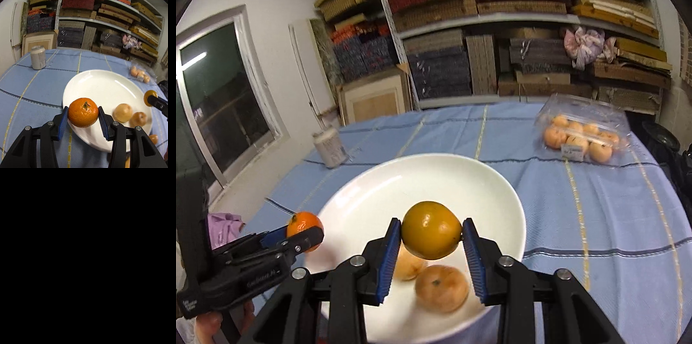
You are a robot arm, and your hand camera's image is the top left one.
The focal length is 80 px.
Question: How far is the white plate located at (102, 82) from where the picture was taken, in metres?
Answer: 0.267 m from the camera.

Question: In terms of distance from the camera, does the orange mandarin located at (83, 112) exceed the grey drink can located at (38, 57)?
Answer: No.

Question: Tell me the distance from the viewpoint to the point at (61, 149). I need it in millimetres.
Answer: Maybe 112 mm.

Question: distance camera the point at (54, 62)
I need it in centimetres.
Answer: Estimated at 35.5 cm.

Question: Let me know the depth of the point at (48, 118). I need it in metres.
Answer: Around 0.157 m.

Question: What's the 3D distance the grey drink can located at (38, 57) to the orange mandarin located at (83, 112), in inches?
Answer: Around 10.7 in.

